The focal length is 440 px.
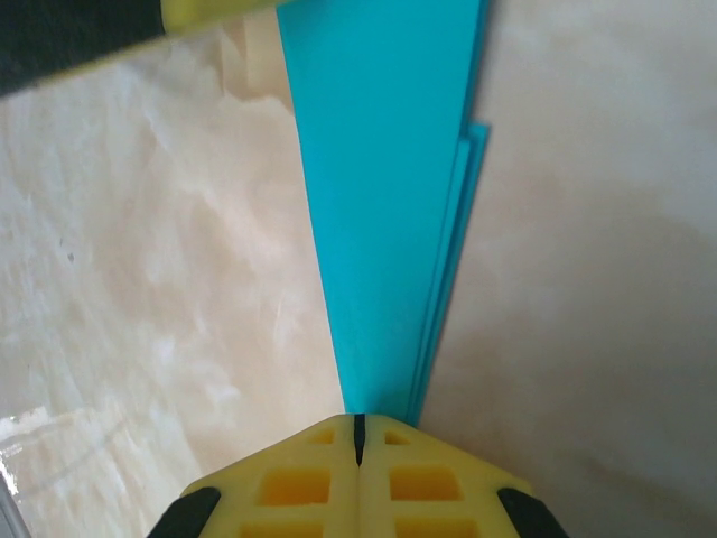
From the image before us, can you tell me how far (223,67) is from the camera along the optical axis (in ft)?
0.37

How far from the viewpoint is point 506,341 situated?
0.254ft

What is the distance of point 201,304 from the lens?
0.13m

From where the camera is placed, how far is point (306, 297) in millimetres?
104

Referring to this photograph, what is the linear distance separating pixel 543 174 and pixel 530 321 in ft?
0.08

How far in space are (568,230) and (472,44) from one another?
3.5 centimetres

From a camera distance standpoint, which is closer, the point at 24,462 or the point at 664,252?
the point at 664,252

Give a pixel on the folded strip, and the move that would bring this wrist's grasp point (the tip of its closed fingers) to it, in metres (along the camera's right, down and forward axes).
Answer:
(381, 191), offset (0.004, -0.052, -0.006)

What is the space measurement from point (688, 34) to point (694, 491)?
0.211ft

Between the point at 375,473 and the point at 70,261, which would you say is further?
the point at 70,261

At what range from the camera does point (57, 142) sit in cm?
17.2

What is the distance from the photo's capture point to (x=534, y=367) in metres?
0.07

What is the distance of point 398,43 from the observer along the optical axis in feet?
0.26

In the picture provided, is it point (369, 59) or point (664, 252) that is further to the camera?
point (369, 59)

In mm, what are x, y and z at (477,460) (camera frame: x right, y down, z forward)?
(19, 30, 72)

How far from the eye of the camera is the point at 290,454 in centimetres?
7.4

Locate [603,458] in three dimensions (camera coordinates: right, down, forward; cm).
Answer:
(3.9, 3.0, 7.0)
